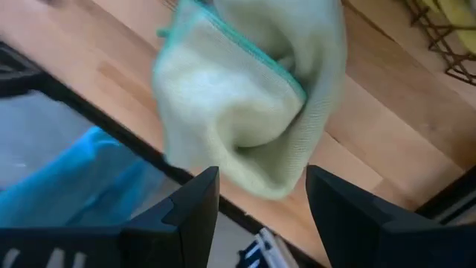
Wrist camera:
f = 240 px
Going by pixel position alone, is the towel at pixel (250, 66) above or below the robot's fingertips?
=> above
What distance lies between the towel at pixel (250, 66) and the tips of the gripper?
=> 8.7 cm
